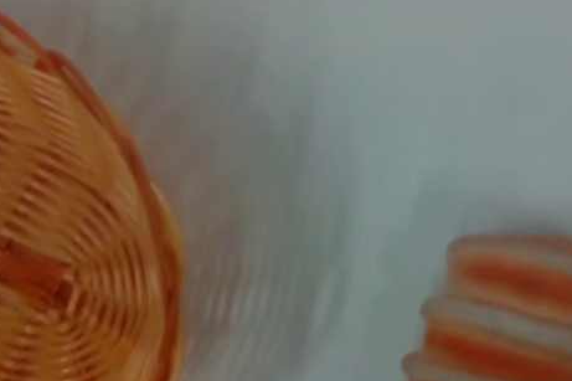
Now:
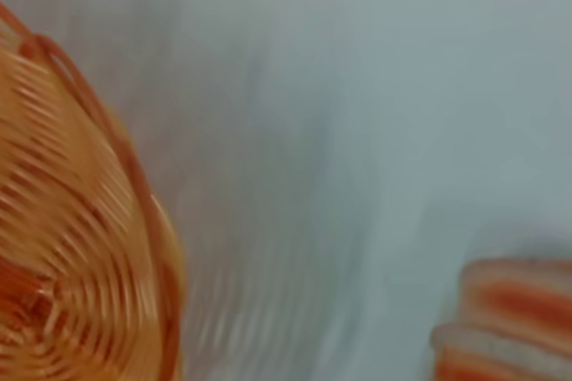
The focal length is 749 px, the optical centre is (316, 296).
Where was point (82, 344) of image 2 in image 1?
[100, 321]
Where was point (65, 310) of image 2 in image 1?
[84, 292]
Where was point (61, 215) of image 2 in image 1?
[77, 208]
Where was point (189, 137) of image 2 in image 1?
[188, 133]
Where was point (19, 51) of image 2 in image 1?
[35, 65]
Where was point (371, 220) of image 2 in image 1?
[353, 200]
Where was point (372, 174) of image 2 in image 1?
[352, 158]
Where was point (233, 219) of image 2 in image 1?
[230, 205]
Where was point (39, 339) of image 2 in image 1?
[62, 319]
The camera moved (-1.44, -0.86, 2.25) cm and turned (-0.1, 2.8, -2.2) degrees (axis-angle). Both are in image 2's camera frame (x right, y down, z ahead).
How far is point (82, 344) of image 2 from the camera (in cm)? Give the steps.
Same point in image 1: (100, 321)
Lens distortion: small
With the camera's turn undone = (100, 321) rotated by (0.1, -2.8, 2.2) degrees = (59, 311)
Disparity in y = 311 - 344 = -33 px
Pixels from centre = 311 - 296 = 15 px
Depth = (focal length * move down - pixels from centre * move ahead) / disparity = (749 * (-0.86) - 15 * 2.25) / (-33) = (-644.14 - 33.75) / (-33) = -677.89 / (-33) = 20.5 cm
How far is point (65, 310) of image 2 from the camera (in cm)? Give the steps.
Same point in image 1: (84, 292)
Lens distortion: small
With the camera's turn undone = (84, 292) rotated by (0.1, -2.8, 2.2) degrees = (44, 281)
Disparity in y = 281 - 310 = -29 px
Pixels from centre = 281 - 296 = -15 px
Depth = (focal length * move down - pixels from centre * move ahead) / disparity = (749 * (-0.86) - (-15) * 2.25) / (-29) = (-644.14 - (-33.75)) / (-29) = -610.39 / (-29) = 21.0 cm
